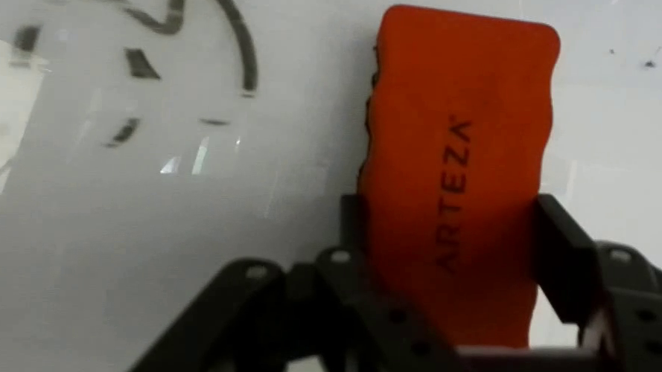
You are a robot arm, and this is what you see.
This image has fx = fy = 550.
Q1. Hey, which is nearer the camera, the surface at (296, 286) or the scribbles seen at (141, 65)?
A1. The surface at (296, 286).

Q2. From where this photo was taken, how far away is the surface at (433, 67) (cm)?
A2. 15 centimeters.

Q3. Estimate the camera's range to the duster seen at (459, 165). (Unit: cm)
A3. 15 centimeters.

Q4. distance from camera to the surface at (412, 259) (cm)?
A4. 15 centimeters.

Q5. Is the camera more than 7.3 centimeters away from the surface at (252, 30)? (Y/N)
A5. Y.

